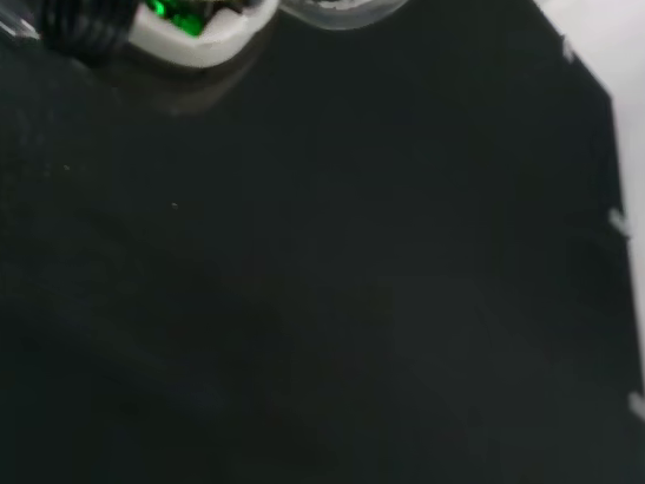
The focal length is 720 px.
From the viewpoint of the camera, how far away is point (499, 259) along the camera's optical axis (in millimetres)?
673

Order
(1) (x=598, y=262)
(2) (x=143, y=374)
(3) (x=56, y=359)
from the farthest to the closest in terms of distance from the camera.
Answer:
(1) (x=598, y=262) > (2) (x=143, y=374) > (3) (x=56, y=359)

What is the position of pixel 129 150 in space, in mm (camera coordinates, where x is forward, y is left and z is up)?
(412, 110, 52)

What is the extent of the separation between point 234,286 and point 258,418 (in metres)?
0.079

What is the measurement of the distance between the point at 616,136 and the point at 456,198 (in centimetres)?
48.8

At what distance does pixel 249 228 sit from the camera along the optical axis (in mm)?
457

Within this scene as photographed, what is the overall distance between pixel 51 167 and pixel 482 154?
1.529ft

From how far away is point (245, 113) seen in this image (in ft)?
1.620

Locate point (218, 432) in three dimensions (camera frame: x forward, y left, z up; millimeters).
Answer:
(386, 56, -103)

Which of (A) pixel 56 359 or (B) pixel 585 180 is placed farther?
(B) pixel 585 180

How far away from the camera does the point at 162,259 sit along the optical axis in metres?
0.401

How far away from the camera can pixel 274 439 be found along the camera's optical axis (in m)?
0.410

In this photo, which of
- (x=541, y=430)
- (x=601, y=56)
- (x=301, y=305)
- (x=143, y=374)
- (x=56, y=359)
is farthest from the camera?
(x=601, y=56)

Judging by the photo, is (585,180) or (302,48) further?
(585,180)

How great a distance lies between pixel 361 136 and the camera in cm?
58.5

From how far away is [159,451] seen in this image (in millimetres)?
358

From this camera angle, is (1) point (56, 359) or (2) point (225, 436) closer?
(1) point (56, 359)

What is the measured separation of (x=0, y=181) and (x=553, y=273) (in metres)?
0.558

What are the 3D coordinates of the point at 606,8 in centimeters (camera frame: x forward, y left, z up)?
(118.6, -45.9, 37.7)

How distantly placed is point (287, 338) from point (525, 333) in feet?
0.969

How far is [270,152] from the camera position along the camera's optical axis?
1.632 ft

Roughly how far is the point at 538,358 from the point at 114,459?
0.433 m

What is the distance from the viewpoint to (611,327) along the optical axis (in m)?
0.792
